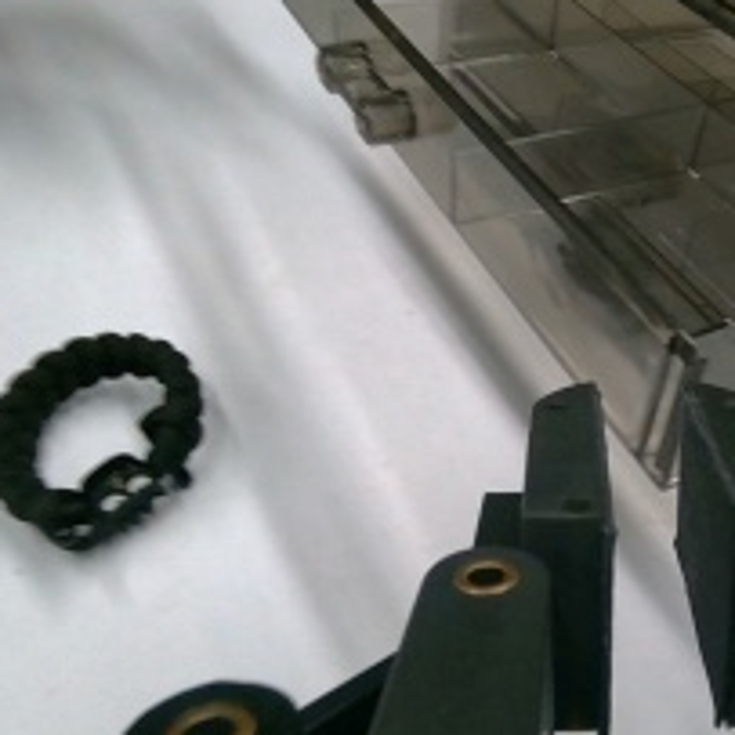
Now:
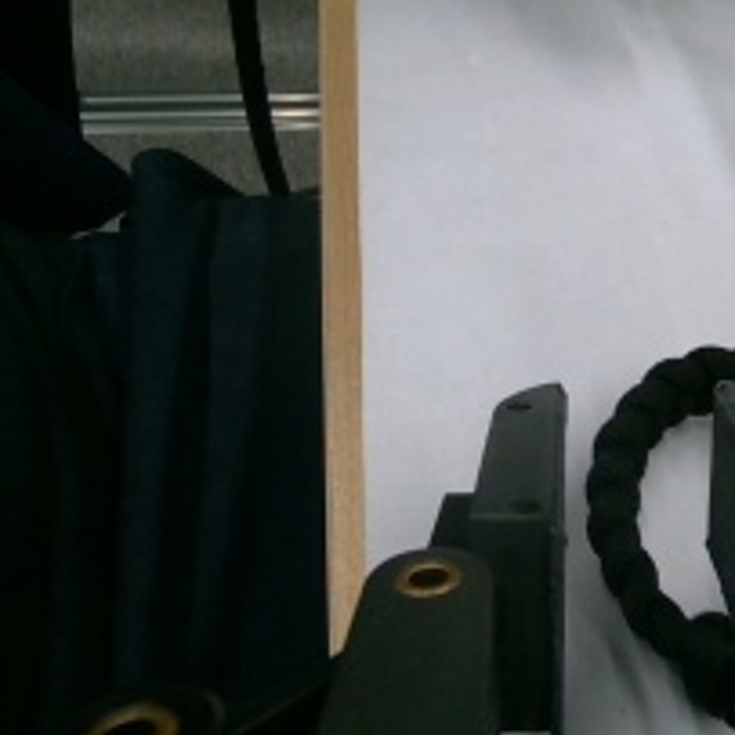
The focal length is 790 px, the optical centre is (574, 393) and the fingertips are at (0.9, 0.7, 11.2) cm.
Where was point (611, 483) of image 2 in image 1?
[2, 436]
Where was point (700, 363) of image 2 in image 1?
[76, 352]
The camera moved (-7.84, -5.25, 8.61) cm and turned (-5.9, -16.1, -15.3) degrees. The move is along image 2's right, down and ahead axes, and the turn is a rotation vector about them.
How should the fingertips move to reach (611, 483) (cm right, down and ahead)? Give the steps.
Same point in image 1: (2, 436)
Lens distortion: small
Without the rotation = (2, 436) rotated by (5.9, 16.1, 15.3) degrees = (302, 249)
Shift in x = 302 - 611 = -309 px
Pixels from centre = 302 - 574 = -272 px
Depth = (focal length * move right - pixels from centre * move ahead) / shift = (790 * (-7.84) - (-272) * 8.61) / (-309) = (-6193.6 - (-2341.92)) / (-309) = -3851.68 / (-309) = 12.5 cm
Right of the camera = (x - centre x) * depth / focal length = (611 - 574) * 12.5 / 790 = 0.6 cm
Down from the camera = (y - centre y) * depth / focal length = (483 - 393) * 12.5 / 790 = 1.4 cm
From the fingertips = (right, down, depth) - fingertips = (0.6, 1.4, 12.5) - (0.9, 0.7, 11.2) = (-0.3, 0.7, 1.3) cm
If I closed now, would that point be between the fingertips? maybe
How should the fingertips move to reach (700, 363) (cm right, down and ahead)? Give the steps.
Same point in image 1: (76, 352)
Lens distortion: small
Without the rotation = (76, 352) rotated by (5.9, 16.1, 15.3) degrees = (372, 190)
Shift in x = 372 - 700 = -328 px
Pixels from centre = 372 - 574 = -202 px
Depth = (focal length * move right - pixels from centre * move ahead) / shift = (790 * (-7.84) - (-202) * 8.61) / (-328) = (-6193.6 - (-1739.22)) / (-328) = -4454.38 / (-328) = 13.6 cm
Right of the camera = (x - centre x) * depth / focal length = (700 - 574) * 13.6 / 790 = 2.2 cm
Down from the camera = (y - centre y) * depth / focal length = (363 - 393) * 13.6 / 790 = -0.5 cm
From the fingertips = (right, down, depth) - fingertips = (2.2, -0.5, 13.6) - (0.9, 0.7, 11.2) = (1.3, -1.2, 2.4) cm
If I closed now, would that point be between the fingertips? no
